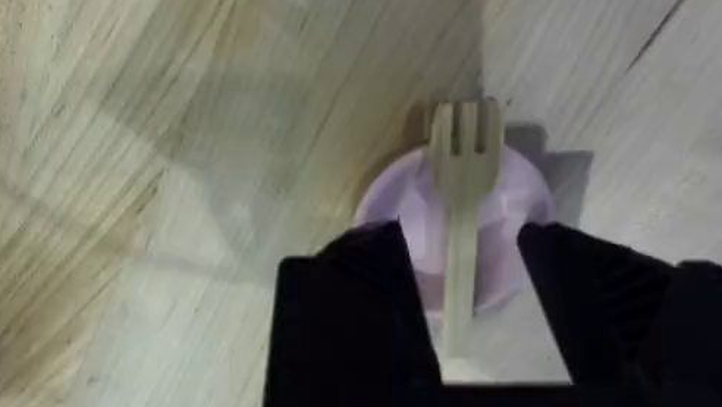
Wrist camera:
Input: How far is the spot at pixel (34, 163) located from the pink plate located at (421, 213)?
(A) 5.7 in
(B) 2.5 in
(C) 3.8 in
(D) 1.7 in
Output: A
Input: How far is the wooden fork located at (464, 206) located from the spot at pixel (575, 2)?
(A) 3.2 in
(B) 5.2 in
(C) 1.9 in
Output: A
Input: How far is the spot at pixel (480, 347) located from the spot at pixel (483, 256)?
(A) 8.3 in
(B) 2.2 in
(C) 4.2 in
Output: B
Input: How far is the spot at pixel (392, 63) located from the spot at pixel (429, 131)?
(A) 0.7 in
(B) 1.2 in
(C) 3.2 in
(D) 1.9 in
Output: B
